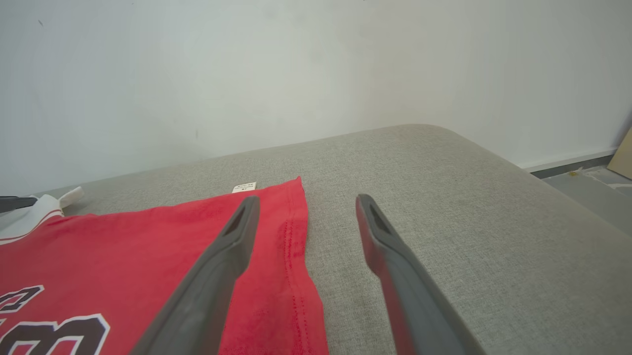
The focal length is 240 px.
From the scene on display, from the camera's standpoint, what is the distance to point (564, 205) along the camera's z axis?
22.9cm

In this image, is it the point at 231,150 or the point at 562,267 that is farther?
the point at 231,150

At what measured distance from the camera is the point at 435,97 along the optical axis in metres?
0.57

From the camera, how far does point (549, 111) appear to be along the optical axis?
25.28 inches

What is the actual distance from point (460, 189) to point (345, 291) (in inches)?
6.94

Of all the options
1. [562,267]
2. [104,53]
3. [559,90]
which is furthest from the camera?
[559,90]

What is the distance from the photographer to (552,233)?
0.20 meters

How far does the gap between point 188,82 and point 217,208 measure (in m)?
0.36

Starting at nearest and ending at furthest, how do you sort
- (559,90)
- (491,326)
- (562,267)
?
(491,326), (562,267), (559,90)

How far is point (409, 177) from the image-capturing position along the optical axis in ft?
0.92

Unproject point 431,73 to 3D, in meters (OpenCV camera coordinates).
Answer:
(0.258, -0.276, 0.536)

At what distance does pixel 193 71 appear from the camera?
456 mm

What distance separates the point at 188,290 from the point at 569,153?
1092mm

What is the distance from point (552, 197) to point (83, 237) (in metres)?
0.47

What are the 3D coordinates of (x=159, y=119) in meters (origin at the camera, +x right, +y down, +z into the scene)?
(-0.326, -0.158, 0.488)

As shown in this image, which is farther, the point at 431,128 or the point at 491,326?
the point at 431,128

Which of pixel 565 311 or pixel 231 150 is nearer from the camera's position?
pixel 565 311

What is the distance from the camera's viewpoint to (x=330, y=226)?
0.722ft

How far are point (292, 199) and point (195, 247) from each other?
0.311 feet

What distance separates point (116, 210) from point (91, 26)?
0.37 metres

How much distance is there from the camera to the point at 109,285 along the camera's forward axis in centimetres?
17.8

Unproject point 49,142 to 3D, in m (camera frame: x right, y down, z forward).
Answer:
(-0.557, -0.111, 0.470)

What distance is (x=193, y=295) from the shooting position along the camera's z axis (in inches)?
2.55
